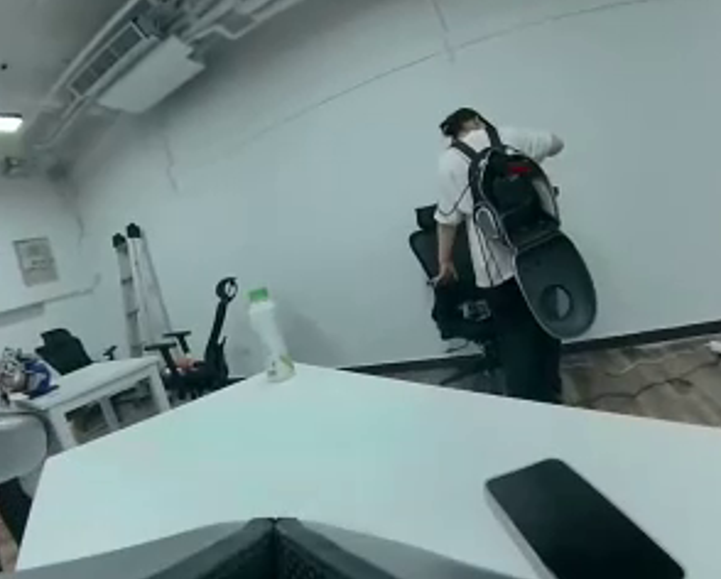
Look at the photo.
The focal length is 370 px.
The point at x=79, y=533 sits 0.3 m from the camera.
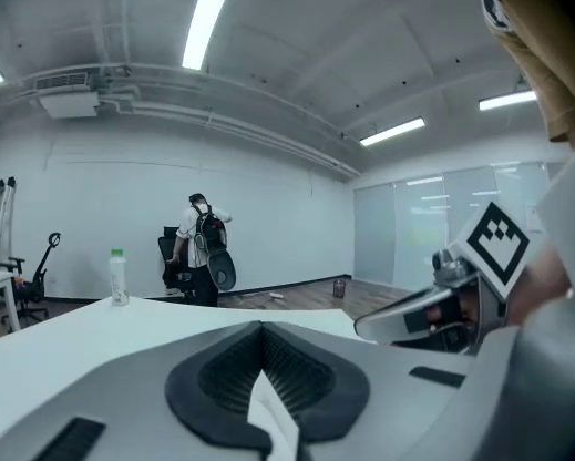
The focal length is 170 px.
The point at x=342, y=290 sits 3.1 m from the camera.
